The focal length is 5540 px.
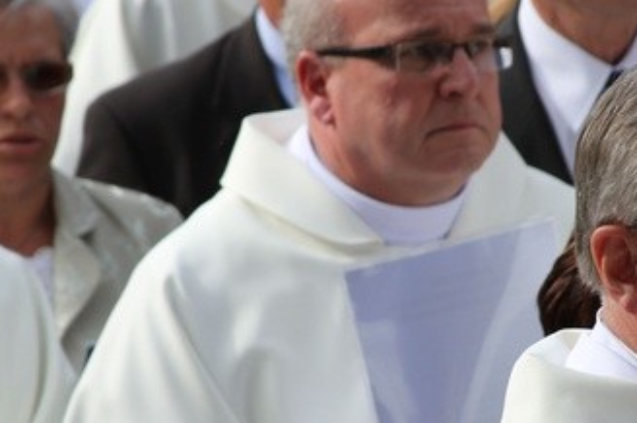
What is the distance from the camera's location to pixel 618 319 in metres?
8.10

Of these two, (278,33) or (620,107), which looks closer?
(620,107)

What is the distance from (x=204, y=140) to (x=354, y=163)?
3106 mm

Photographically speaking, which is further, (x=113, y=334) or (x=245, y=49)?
(x=245, y=49)

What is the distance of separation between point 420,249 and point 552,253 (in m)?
0.70

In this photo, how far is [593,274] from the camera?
8.17 m

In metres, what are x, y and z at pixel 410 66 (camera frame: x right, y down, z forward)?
(0.18, -0.29, 11.04)

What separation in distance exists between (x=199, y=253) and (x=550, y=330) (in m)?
1.65

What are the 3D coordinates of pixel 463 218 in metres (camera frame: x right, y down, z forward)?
(0.30, 0.01, 11.32)

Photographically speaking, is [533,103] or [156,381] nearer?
[156,381]

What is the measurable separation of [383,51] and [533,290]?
104cm

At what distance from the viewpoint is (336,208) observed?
1116 cm

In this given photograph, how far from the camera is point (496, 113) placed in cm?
1113

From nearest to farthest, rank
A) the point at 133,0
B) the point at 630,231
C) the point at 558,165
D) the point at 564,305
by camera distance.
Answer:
the point at 630,231 → the point at 564,305 → the point at 558,165 → the point at 133,0

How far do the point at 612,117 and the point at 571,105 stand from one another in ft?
16.0

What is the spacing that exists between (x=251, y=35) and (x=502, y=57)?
112 inches

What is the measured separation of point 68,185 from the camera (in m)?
13.6

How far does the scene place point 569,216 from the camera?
11.7 m

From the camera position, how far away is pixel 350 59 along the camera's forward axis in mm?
11135

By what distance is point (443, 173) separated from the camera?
11.0 metres

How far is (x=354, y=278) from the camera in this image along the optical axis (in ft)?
32.1

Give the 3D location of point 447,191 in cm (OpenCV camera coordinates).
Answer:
(26, -4, 1118)

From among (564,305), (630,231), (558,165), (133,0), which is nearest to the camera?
(630,231)
